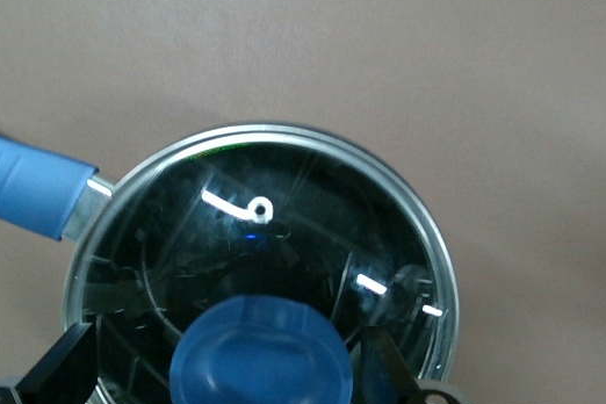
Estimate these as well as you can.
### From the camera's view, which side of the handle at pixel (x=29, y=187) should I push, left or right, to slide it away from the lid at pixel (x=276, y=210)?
right

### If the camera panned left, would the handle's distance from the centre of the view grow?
no

